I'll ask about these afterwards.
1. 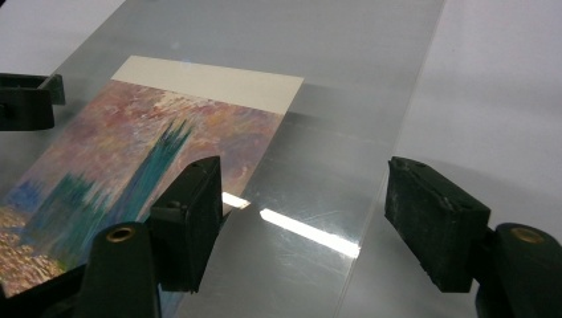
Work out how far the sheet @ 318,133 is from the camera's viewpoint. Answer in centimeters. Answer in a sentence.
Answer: The depth is 14.8 centimeters.
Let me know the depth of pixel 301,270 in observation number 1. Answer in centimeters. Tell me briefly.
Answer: Approximately 12.7 centimeters.
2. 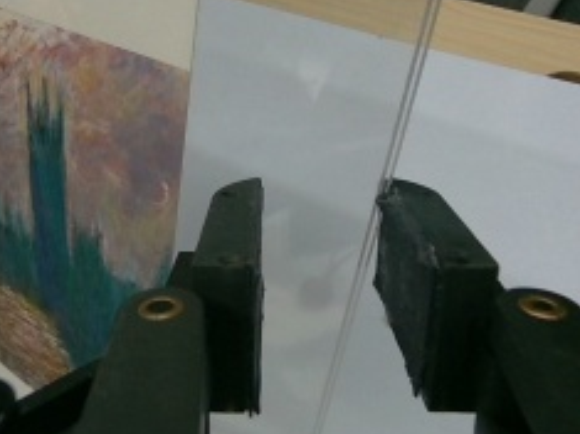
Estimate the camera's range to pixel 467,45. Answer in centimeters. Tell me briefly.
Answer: Looks like 44.4 centimeters.
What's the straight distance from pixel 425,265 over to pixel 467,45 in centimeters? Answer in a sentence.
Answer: The distance is about 41.6 centimeters.
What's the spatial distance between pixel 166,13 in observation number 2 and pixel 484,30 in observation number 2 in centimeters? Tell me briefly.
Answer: 42.1 centimeters or so.
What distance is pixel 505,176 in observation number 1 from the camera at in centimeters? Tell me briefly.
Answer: Somewhere near 11.1 centimeters.
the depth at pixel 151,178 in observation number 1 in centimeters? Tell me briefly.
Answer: Roughly 12.7 centimeters.
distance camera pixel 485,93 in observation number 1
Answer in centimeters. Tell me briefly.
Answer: Close to 12.5 centimeters.
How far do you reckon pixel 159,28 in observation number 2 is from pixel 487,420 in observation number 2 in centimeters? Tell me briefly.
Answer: Roughly 8.5 centimeters in a straight line.
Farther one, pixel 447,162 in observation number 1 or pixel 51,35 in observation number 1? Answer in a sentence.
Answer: It's pixel 51,35 in observation number 1.
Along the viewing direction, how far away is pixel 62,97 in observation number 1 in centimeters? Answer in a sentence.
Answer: It's about 22.5 centimeters away.
